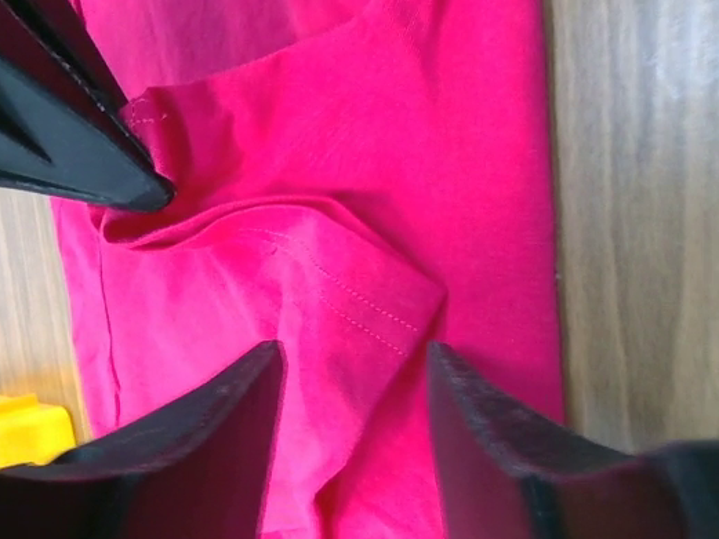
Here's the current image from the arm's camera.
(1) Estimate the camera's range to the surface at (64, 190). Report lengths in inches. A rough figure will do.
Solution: 7 in
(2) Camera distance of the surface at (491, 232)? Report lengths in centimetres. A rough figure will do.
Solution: 14 cm
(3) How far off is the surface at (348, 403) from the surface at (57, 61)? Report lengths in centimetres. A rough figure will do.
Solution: 13 cm
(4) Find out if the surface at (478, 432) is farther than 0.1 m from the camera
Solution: No
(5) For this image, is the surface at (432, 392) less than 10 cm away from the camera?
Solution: No
